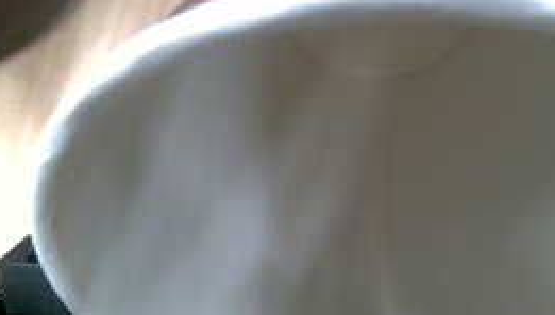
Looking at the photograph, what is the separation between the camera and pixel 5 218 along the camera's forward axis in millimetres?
159

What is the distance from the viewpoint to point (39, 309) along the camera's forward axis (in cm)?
4.9

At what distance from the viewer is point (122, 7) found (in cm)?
18.0

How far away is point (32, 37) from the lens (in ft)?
0.561

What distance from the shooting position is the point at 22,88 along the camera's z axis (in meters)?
0.169

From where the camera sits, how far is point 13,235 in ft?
0.518

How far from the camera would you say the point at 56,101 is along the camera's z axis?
6.65 inches

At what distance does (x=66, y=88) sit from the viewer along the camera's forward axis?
170 millimetres

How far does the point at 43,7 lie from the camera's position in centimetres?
16.6
